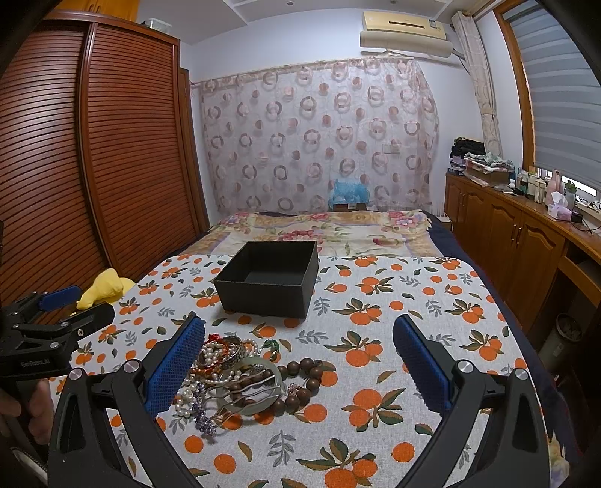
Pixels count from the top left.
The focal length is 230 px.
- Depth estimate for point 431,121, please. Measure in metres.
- Depth: 1.623 metres.
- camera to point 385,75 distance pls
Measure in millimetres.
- The depth is 1535 millimetres.
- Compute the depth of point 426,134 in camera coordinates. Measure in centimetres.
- Approximately 168.8 centimetres.
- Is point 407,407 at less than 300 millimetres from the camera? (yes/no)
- Yes
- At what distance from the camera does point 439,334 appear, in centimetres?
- Approximately 24.1 centimetres.
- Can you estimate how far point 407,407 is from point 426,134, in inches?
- It's about 87.7 inches.
